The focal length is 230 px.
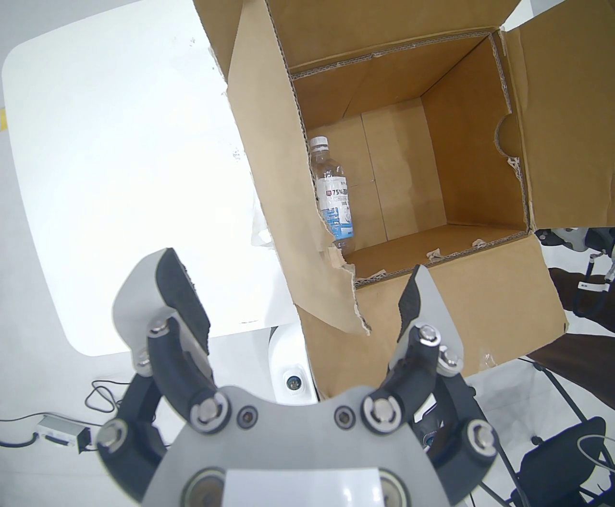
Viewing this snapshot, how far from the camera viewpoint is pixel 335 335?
24.8cm

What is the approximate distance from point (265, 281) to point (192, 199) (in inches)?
7.50

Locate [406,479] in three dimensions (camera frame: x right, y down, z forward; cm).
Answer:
(2.3, 4.8, 4.6)

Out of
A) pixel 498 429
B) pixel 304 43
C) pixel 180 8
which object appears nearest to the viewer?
pixel 304 43

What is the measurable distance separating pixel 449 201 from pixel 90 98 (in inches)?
24.98

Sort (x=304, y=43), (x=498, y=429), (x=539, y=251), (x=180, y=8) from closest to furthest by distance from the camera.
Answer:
(x=304, y=43)
(x=539, y=251)
(x=180, y=8)
(x=498, y=429)

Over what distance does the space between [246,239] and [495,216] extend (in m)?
0.378

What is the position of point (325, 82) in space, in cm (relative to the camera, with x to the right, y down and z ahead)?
(2.8, -19.4, 25.0)

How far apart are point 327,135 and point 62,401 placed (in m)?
1.708

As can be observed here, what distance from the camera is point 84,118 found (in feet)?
1.175

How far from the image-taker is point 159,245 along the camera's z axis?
40.1 centimetres

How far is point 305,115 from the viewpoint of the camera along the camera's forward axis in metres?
0.319

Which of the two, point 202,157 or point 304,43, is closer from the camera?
point 304,43

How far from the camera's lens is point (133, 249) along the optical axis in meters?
0.399

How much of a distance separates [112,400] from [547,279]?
63.52 inches

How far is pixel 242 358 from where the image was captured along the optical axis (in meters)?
1.072

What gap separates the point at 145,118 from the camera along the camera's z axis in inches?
14.36

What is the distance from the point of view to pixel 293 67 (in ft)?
0.721

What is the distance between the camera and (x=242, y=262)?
41.3 centimetres

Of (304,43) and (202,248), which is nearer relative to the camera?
(304,43)

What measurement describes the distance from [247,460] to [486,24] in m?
0.398

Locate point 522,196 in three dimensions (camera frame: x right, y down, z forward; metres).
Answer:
(0.266, -0.070, 0.257)
